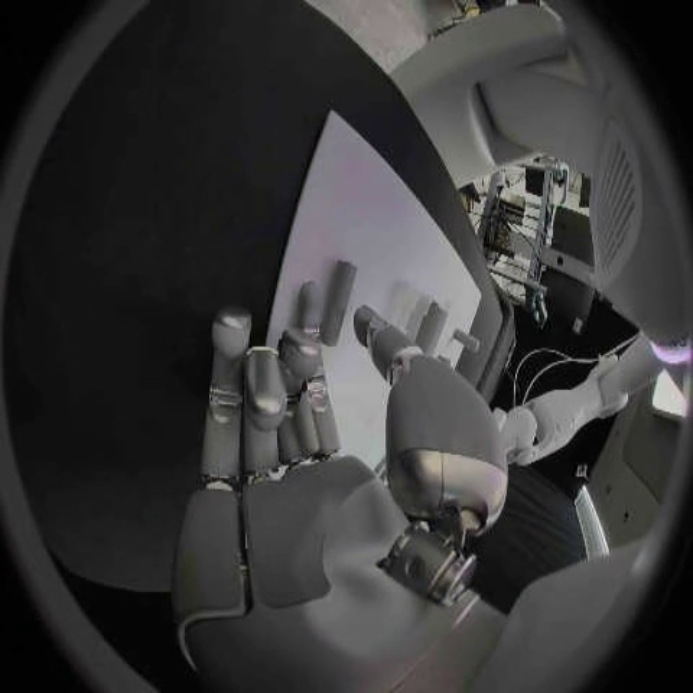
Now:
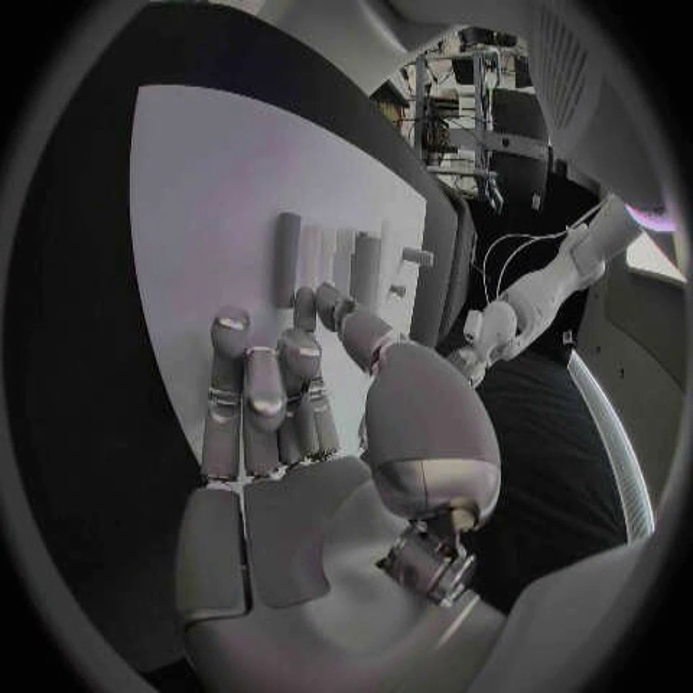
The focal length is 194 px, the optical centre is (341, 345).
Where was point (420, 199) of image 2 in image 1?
[476, 291]
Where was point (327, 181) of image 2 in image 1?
[420, 251]
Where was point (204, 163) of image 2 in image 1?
[354, 195]
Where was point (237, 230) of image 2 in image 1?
[359, 255]
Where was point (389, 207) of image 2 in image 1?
[453, 289]
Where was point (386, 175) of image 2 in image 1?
[457, 262]
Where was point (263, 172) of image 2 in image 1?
[385, 224]
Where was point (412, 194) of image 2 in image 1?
[470, 283]
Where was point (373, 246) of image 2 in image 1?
[439, 317]
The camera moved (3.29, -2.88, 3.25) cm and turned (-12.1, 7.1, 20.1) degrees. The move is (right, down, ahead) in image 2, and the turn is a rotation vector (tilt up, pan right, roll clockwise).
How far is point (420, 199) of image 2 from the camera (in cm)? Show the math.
Same point in image 1: (476, 291)
Lens distortion: too large to triangulate
Estimated depth ≈ 27.4 cm
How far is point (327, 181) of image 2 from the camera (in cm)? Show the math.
Same point in image 1: (420, 251)
Lens distortion: too large to triangulate
Estimated depth ≈ 13.2 cm
